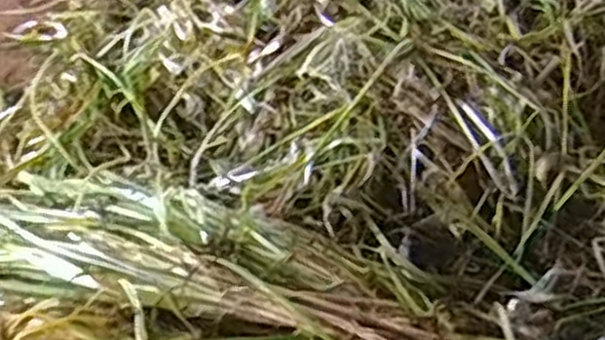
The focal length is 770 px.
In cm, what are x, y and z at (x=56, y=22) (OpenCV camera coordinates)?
(-39.1, -24.0, 130.7)

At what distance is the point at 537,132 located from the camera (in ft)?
2.856

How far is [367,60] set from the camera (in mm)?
947

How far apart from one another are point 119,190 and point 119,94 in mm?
346

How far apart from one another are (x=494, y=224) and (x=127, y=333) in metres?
0.458

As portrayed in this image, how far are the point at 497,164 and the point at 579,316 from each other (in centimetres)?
19.1

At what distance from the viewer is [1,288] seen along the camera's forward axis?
0.647 metres

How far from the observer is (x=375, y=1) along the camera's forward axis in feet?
3.349

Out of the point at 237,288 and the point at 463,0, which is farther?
the point at 463,0

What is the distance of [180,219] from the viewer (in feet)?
2.323

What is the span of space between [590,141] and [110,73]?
0.640 metres

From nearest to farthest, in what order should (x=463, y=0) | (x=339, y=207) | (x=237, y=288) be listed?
(x=237, y=288), (x=339, y=207), (x=463, y=0)

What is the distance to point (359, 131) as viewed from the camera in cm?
92.2

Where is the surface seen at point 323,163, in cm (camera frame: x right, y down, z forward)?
(2.8, -0.9, 93.2)

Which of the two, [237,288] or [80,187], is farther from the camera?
[80,187]

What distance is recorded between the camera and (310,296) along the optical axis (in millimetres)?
606

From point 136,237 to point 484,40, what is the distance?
1.672 ft

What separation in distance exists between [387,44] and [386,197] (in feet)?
0.647

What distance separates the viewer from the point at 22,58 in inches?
50.66

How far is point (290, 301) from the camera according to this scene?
599 mm

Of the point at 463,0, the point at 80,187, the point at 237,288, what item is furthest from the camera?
the point at 463,0

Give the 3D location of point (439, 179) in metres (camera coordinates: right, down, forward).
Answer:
(0.163, 0.011, 0.898)
